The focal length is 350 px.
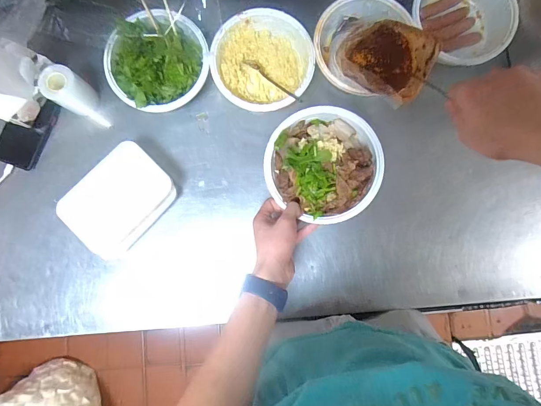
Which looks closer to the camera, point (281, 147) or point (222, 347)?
point (222, 347)

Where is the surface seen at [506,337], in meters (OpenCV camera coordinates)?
(0.922, 0.523, 1.355)

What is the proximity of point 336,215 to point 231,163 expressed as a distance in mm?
219

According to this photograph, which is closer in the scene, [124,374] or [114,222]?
[114,222]

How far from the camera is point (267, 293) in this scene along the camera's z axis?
1.376 ft

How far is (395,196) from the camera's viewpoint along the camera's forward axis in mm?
604

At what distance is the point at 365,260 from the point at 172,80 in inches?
17.42

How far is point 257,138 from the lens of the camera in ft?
2.054

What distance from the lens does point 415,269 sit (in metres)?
0.595

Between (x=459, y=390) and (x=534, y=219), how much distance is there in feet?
1.532

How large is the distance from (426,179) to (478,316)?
1015mm

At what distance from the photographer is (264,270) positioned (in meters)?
0.426

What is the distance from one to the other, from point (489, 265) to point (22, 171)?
838 mm

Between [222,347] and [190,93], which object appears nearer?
[222,347]

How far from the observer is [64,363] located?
4.358 feet

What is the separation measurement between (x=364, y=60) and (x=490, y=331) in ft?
4.196

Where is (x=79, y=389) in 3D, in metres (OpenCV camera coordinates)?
(-0.689, 0.673, 1.252)

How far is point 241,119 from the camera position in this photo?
629 millimetres

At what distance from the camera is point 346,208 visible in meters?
0.506

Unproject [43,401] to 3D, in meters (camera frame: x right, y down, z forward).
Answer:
(-0.755, 0.660, 1.155)

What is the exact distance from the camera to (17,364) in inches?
57.79

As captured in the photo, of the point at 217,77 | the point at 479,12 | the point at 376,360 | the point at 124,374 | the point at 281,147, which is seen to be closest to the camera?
the point at 376,360

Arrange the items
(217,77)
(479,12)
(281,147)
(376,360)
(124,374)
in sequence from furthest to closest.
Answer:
(124,374)
(479,12)
(217,77)
(281,147)
(376,360)
